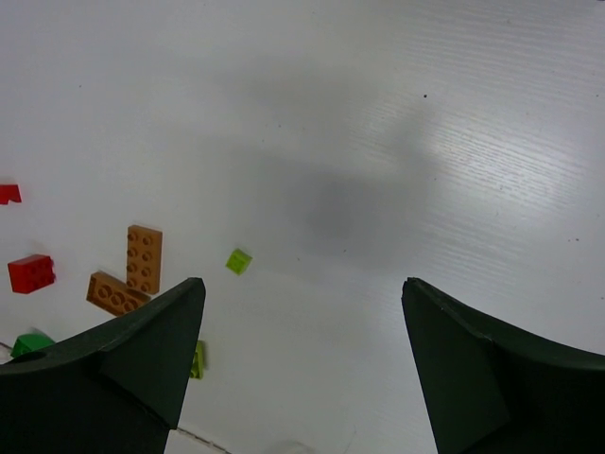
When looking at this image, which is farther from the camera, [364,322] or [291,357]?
[291,357]

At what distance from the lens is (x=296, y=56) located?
282mm

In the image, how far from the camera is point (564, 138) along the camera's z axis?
0.251m

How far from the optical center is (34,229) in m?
0.389

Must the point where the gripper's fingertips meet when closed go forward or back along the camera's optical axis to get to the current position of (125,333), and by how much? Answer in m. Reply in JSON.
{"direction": "back", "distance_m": 0.060}

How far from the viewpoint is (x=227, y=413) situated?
0.382m

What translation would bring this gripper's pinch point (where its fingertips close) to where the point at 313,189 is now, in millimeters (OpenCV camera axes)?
(6, -56, 154)

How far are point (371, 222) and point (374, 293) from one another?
61mm

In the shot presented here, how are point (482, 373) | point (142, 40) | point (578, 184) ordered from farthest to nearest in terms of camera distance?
point (142, 40) > point (578, 184) > point (482, 373)

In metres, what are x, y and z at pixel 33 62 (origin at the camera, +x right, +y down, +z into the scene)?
(-0.256, -0.157, 0.342)

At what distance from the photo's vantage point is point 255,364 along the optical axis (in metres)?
0.358

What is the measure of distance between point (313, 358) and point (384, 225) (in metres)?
0.141

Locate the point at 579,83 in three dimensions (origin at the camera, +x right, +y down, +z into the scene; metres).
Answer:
(0.178, -0.097, 0.242)

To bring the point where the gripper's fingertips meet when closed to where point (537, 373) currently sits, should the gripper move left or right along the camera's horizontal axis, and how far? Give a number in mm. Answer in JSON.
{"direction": "right", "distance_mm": 42}

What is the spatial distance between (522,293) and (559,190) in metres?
0.080

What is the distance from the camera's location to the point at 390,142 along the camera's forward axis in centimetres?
28.0

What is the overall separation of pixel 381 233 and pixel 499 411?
0.225 meters

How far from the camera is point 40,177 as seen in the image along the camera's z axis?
1.217 feet

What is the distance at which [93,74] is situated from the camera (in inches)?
12.96

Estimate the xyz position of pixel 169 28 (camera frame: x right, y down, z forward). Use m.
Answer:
(-0.115, -0.167, 0.302)

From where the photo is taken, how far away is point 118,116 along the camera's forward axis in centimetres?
33.3

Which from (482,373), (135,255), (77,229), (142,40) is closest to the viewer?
(482,373)

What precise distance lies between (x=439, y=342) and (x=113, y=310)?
360 millimetres

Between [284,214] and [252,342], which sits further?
[252,342]

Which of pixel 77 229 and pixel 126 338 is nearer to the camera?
pixel 126 338

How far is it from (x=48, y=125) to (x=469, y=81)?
0.375 metres

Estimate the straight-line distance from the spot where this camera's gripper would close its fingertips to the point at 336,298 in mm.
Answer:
177
